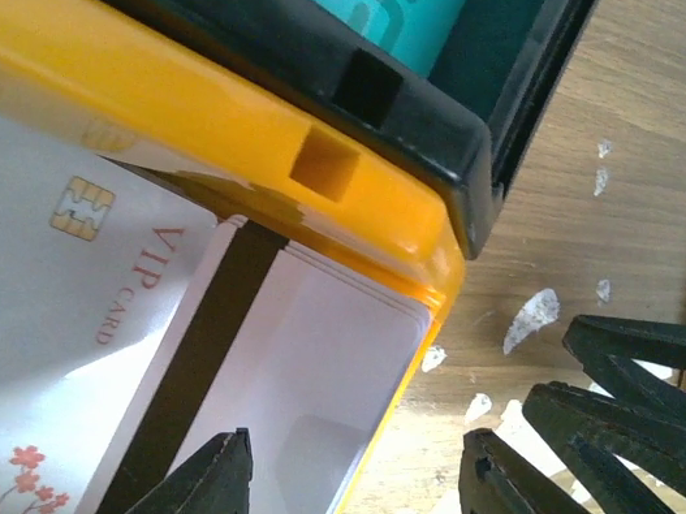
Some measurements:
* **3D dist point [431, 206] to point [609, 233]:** 14.1 centimetres
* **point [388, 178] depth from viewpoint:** 6.3 centimetres
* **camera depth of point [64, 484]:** 11.3 centimetres
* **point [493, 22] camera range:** 11.7 centimetres
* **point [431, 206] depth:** 6.5 centimetres
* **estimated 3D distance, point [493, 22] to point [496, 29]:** 0.3 centimetres
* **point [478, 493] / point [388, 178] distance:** 5.8 centimetres
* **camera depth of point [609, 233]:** 17.9 centimetres
